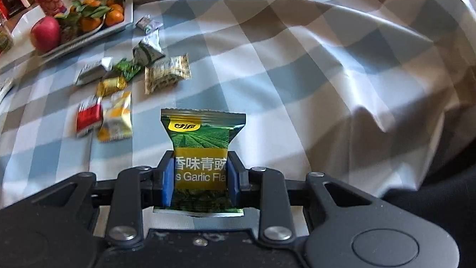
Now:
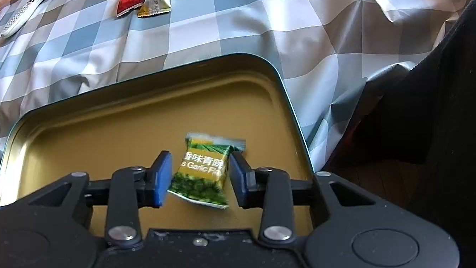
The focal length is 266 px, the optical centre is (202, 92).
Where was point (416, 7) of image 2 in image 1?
[411, 99]
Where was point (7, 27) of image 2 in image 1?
out of view
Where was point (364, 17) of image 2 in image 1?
[352, 134]
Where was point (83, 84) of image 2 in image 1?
hidden
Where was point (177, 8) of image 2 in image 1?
[139, 130]
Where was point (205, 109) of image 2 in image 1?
out of view
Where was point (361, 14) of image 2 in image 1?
[349, 132]
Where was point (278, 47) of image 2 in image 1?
hidden
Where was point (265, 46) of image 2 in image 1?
hidden
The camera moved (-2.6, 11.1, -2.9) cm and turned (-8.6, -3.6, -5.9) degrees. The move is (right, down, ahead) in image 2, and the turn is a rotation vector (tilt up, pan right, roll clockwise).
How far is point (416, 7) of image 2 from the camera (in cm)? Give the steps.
In image 1: (411, 99)
Lens distortion: too large to triangulate
Depth by eye ≈ 25.4 cm
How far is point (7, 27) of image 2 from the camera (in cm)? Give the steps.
In image 1: out of view, so can't triangulate
Depth by eye ≈ 48.0 cm
